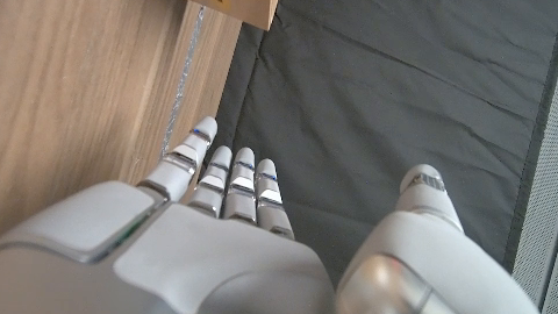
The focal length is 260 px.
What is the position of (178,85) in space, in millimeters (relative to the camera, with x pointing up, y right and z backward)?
(75, -115, -291)

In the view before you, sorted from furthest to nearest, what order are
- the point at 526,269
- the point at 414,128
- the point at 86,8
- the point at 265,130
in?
the point at 526,269 → the point at 414,128 → the point at 265,130 → the point at 86,8

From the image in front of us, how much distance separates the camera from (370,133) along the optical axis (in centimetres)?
62.1

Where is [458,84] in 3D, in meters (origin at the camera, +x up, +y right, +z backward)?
(0.168, 0.449, -0.658)

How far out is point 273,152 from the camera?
0.589 m

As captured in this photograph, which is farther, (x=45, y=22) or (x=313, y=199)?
(x=313, y=199)

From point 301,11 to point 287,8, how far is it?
3.3 cm

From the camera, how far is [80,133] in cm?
15.6

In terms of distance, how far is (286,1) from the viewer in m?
0.597

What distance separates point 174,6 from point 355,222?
21.39 inches

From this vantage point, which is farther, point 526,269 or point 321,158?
point 526,269

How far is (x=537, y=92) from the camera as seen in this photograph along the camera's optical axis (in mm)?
691

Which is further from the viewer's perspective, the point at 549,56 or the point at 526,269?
the point at 526,269

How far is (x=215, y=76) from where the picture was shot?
17.87 inches

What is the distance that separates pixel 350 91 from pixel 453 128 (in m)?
0.280

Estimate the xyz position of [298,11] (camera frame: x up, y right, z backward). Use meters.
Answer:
(0.313, 0.044, -0.601)

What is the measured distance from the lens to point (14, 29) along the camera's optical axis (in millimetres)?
101

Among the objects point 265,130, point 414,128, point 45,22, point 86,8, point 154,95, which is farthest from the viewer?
point 414,128

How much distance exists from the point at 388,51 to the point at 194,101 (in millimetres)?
494

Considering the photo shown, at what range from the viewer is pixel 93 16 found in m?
0.140

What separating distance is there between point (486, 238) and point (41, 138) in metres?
0.857

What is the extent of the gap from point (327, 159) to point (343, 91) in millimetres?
155

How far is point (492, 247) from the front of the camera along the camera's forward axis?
66.3 cm
